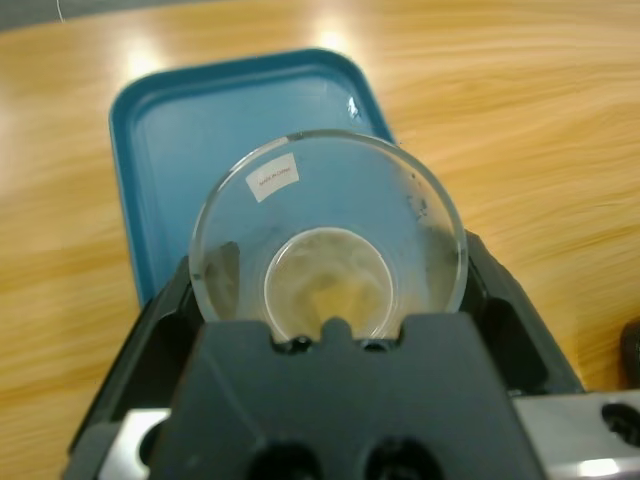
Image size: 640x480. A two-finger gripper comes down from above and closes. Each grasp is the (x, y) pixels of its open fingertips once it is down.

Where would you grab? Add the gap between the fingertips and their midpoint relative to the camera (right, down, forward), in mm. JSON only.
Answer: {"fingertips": [[232, 50], [240, 103]], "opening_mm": 49, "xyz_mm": [-64, -129, 210]}

